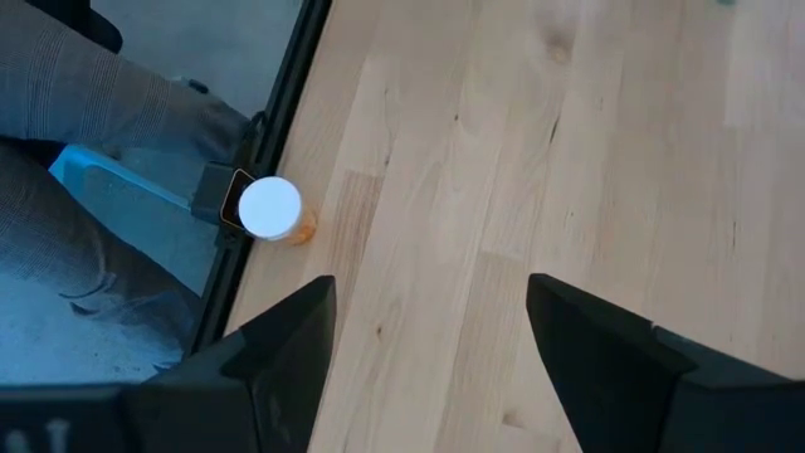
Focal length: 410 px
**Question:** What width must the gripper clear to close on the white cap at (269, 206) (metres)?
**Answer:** The white cap at (269, 206): about 0.046 metres.

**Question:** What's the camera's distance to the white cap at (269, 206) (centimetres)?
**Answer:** Looks like 29.4 centimetres.

